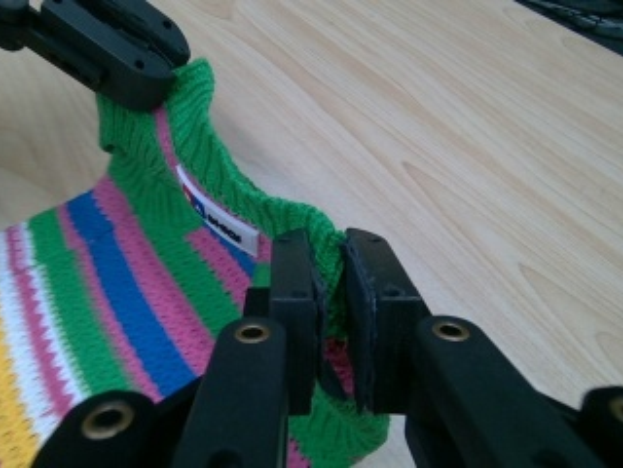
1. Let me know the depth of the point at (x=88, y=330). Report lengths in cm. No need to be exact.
16
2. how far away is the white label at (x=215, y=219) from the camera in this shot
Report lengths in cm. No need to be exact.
13
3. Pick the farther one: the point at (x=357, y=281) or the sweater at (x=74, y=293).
sweater at (x=74, y=293)
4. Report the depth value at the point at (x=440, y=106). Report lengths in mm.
250
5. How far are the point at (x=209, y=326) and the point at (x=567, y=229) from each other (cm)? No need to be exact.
17
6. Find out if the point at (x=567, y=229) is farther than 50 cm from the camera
No
